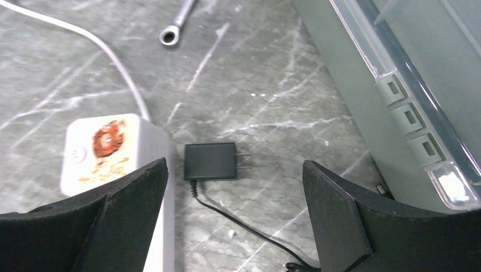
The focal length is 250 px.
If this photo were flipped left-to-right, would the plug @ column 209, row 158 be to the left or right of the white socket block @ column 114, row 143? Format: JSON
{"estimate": "left"}
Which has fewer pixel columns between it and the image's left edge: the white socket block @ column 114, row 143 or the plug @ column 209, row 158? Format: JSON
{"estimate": "the white socket block"}
